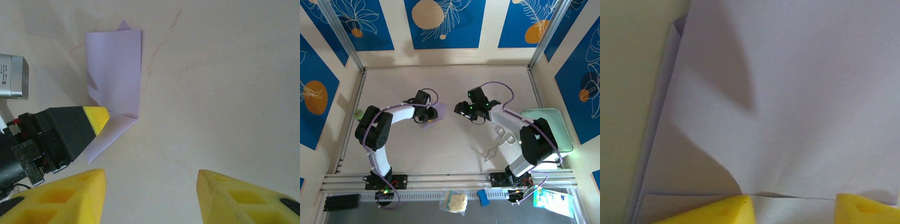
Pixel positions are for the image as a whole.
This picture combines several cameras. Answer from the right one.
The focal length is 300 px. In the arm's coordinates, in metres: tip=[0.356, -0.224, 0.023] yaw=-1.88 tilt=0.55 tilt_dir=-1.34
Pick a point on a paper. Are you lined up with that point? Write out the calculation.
Paper: at (825, 68)
Where the gripper would land: (783, 201)
Offset right in the image ≈ 0.014 m
Offset up in the image ≈ 0.043 m
Image right, in the arm's axes = (cos(yaw), sin(yaw)) = (cos(-1.88), sin(-1.88)) = (-0.304, -0.953)
Image up, in the arm's axes = (-sin(yaw), cos(yaw)) = (0.953, -0.304)
Move = offset right × image right + offset up × image up = 0.014 × (-0.304, -0.953) + 0.043 × (0.953, -0.304) = (0.037, -0.026) m
Target = tip + move = (0.356, -0.224) + (0.037, -0.026) = (0.393, -0.250) m
Length of the move = √(0.037² + (-0.026)²) = 0.045 m
Lined up (within 0.02 m)? 0.045 ≥ 0.02, so no
